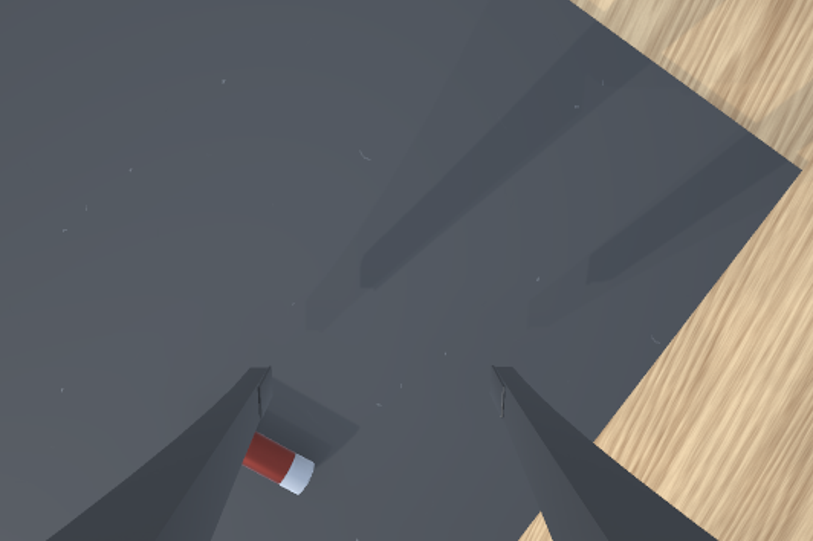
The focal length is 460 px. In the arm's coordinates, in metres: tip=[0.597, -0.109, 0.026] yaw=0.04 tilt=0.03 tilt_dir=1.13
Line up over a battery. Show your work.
Battery: at (278, 463)
Where the gripper would land: (381, 354)
Offset right in the image ≈ -0.045 m
Offset up in the image ≈ -0.043 m
Image right, in the arm's axes = (cos(yaw), sin(yaw)) = (cos(0.04), sin(0.04)) = (0.999, 0.040)
Image up, in the arm's axes = (-sin(yaw), cos(yaw)) = (-0.040, 0.999)
Move = offset right · image right + offset up · image up = -0.045 · (0.999, 0.040) + (-0.043) · (-0.040, 0.999) = (-0.043, -0.045) m
Goal = tip + move = (0.597, -0.109) + (-0.043, -0.045) = (0.554, -0.154) m
Distance to move = √((-0.043)² + (-0.045)²) = 0.062 m
Lined up before the move (within 0.02 m)? 0.062 ≥ 0.02, so no
